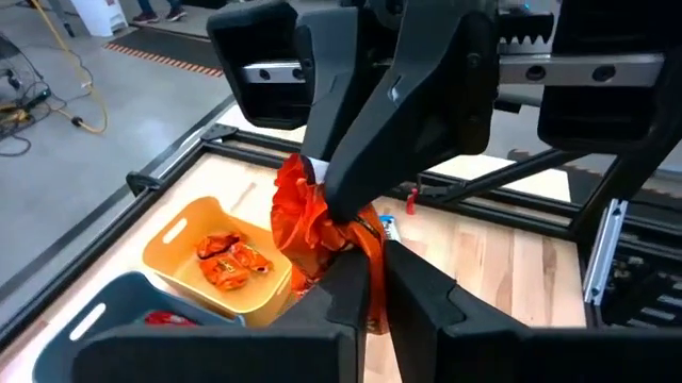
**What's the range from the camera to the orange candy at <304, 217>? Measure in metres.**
0.095 metres

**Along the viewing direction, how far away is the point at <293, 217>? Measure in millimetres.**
97 millimetres

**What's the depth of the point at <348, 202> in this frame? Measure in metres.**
0.096 metres

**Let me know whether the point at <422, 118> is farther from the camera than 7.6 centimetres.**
Yes

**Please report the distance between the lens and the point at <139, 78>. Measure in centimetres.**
285.9 centimetres

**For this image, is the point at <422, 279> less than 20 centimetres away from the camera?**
Yes

